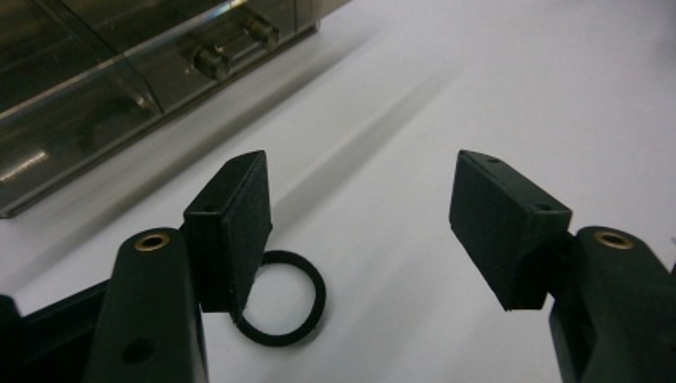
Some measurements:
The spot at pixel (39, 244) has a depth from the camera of 18 cm.
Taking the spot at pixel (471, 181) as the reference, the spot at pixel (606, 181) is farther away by 12 cm.
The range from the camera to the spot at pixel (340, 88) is 25 cm.
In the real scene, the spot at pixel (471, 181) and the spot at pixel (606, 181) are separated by 17 cm, point to point.
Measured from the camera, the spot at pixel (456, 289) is 17 cm away.
